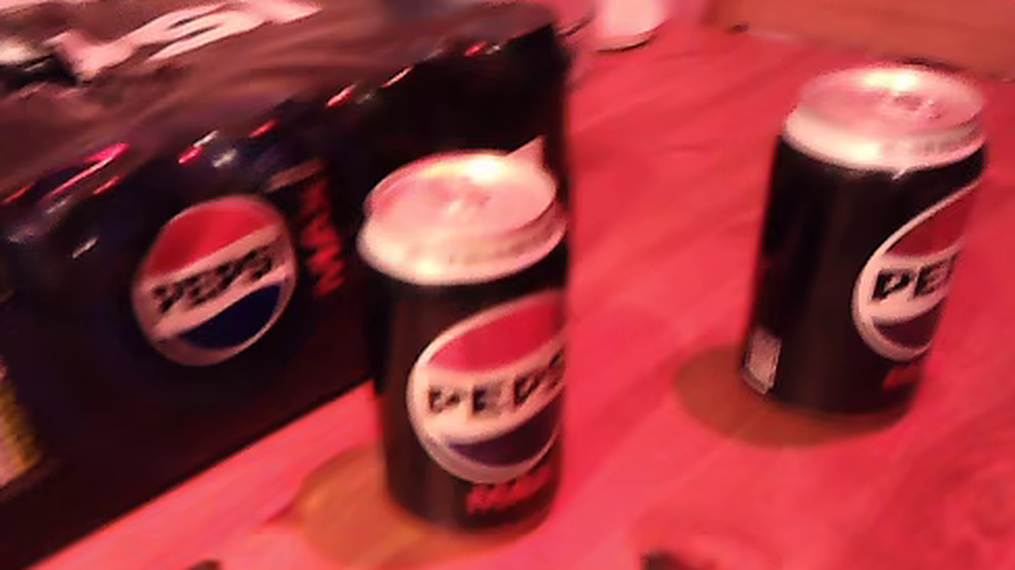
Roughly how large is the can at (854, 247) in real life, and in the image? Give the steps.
True size: about 12.1 cm
Opposite edges: (809, 408), (906, 68)
Apparent size = sqrt((906 - 809)^2 + (408 - 68)^2) = 354 px
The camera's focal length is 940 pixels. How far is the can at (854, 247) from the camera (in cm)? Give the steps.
Depth = focal length * true size / apparent size = 940 * 12.1 / 354 = 32.1 cm
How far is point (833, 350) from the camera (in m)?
0.333
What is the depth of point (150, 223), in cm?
31.1
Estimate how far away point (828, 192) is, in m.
0.306
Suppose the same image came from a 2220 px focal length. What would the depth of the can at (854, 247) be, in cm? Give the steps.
Depth = focal length * true size / apparent size = 2220 * 12.1 / 354 = 75.9 cm
